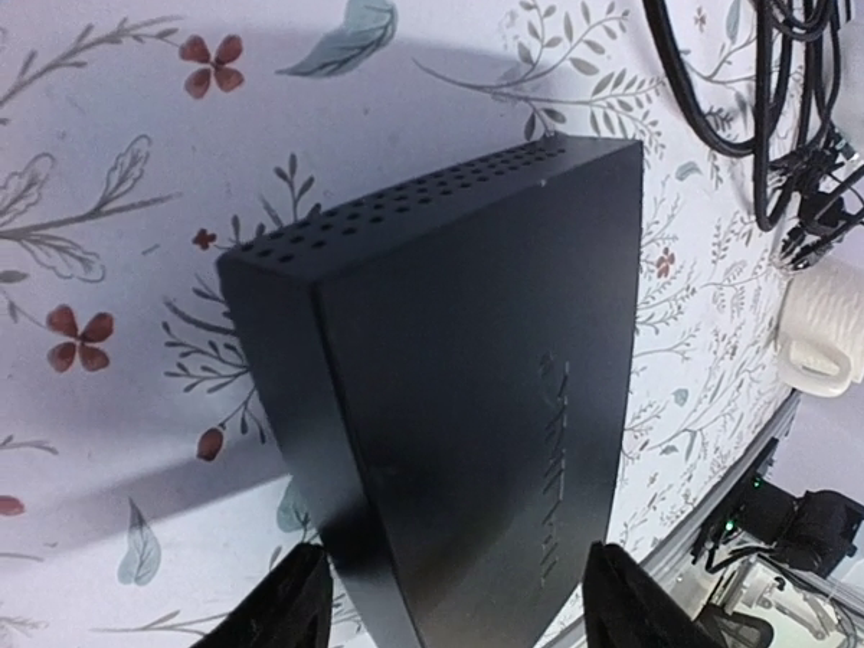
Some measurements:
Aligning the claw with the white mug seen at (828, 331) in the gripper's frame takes 0.29 m right and 0.05 m down.
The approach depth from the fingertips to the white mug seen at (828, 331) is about 0.21 m.
